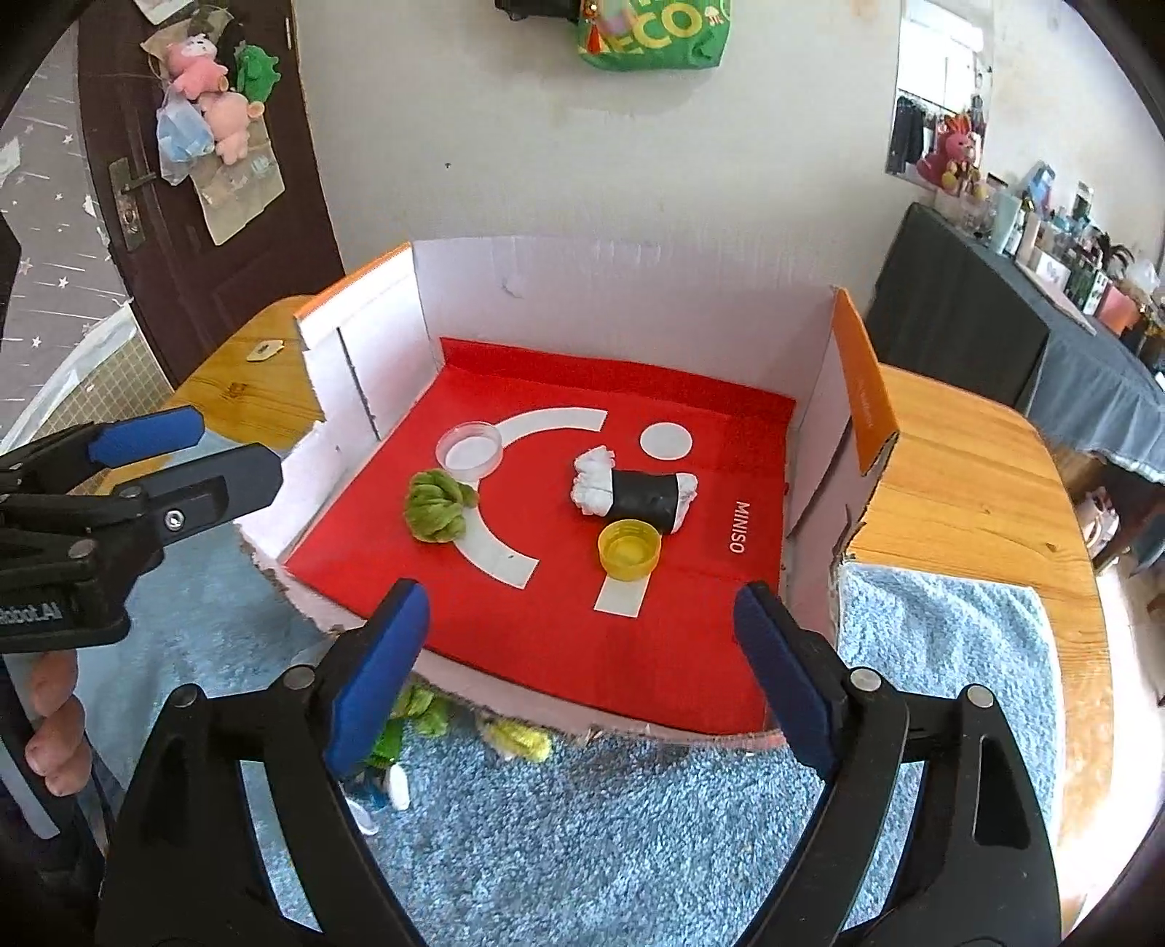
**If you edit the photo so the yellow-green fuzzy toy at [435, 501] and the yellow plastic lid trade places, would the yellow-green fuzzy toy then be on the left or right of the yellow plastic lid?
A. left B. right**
B

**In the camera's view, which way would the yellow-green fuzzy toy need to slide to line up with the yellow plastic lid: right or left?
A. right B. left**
A

